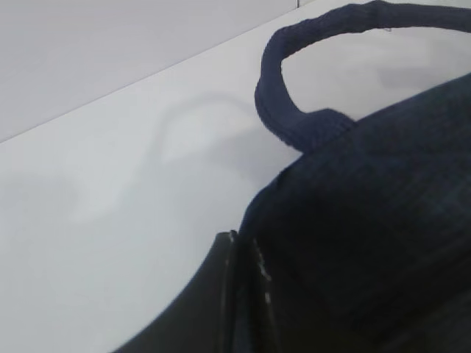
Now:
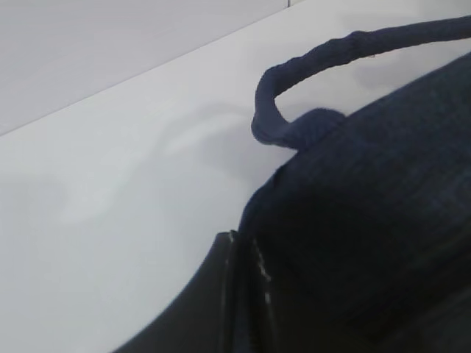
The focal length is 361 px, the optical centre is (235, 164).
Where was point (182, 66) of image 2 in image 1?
[193, 66]
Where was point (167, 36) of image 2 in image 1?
[178, 36]
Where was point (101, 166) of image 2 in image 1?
[113, 165]
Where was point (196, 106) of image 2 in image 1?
[206, 105]
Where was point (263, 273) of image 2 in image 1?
on the gripper
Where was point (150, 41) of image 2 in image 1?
[161, 41]
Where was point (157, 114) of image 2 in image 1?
[167, 113]
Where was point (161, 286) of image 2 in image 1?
[170, 283]
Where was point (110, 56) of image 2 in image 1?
[121, 56]
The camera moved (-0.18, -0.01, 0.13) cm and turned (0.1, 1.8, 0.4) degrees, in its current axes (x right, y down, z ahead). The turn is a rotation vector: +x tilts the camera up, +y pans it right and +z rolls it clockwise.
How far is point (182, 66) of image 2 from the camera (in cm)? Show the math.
Match in image 1: (193, 66)
Lens distortion: small
Corrected for the turn = (193, 66) rotated by (-0.1, -1.8, -0.4) degrees = (181, 67)
Shift in x = 181 - 182 = -1 px, too small to triangulate
Depth by eye: about 42.3 cm
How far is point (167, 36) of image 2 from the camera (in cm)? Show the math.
Match in image 1: (178, 36)
Lens distortion: small
Corrected for the turn = (178, 36) rotated by (-0.1, -1.8, -0.4) degrees = (165, 36)
Shift in x = 165 - 167 = -2 px, too small to triangulate
Depth by eye: about 41.6 cm
